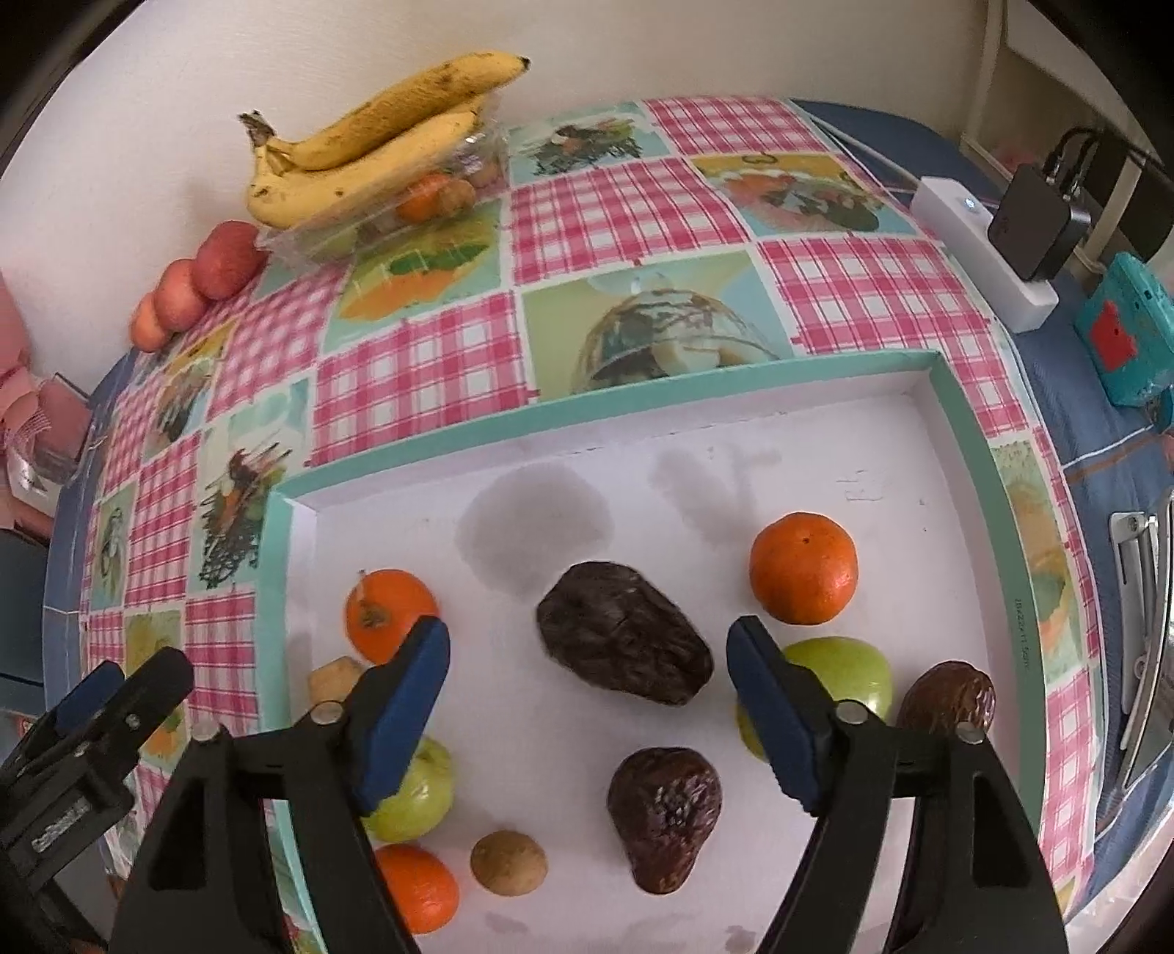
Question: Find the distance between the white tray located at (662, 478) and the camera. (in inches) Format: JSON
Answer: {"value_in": 6.5}

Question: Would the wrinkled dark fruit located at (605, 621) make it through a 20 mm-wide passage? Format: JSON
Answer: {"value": false}

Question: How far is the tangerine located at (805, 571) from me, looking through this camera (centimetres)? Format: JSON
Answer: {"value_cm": 11.9}

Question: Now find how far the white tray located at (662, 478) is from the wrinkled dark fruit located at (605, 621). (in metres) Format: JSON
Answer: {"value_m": 0.064}

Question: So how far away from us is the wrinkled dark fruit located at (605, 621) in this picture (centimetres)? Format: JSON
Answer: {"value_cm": 12.2}

